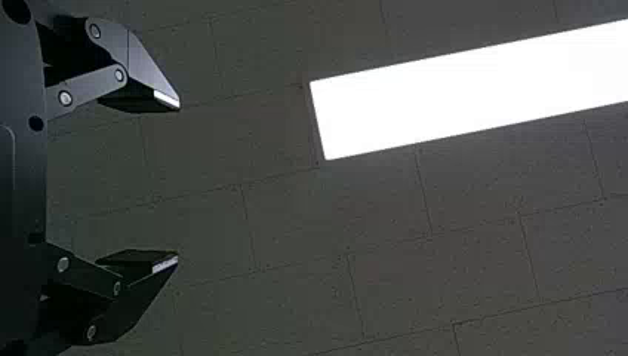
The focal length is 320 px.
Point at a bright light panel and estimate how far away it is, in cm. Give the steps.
Location: (480, 89)
Opposite edges: (468, 51), (483, 130)
Apparent span = √((483 − 468)² + (130 − 51)²) = 80 px
Actual span ≈ 28.0 cm
Distance from the camera = focal length × actual span / apparent span = 320 × 28.0 / 80 = 112.0 cm
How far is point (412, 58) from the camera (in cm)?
109.8
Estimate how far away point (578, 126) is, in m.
1.080
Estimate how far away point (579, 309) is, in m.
1.040
